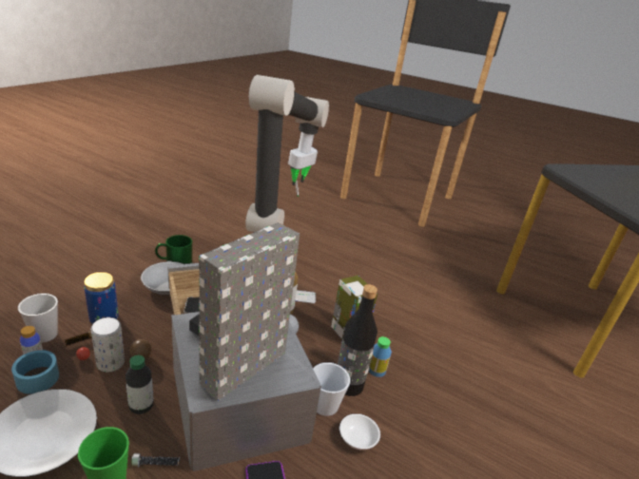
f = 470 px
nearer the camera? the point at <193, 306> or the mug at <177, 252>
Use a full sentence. When the point at <193, 306> and the mug at <177, 252> are compared by distance to the camera, the closer is the point at <193, 306>.
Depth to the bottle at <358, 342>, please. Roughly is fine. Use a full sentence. From where the picture was taken, the bottle at <358, 342> is about 108 centimeters away.
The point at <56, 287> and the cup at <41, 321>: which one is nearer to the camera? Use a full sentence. When the point at <56, 287> and the cup at <41, 321> are compared by distance to the camera, the closer is the cup at <41, 321>.
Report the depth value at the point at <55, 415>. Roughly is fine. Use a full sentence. The distance between the lens and the point at <55, 415> is 99 centimeters.
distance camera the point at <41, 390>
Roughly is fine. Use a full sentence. The point at <41, 390> sits 104 centimeters from the camera.
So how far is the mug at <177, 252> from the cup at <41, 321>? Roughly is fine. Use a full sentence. A string stretched from the mug at <177, 252> to the cup at <41, 321> would measure 45 centimeters.
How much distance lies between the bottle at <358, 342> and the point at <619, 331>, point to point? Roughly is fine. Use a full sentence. The Euclidean distance from the bottle at <358, 342> to the point at <619, 331> measures 98 centimeters.
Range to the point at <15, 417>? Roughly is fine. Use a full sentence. In this image, the depth of the point at <15, 417> is roughly 97 centimeters.
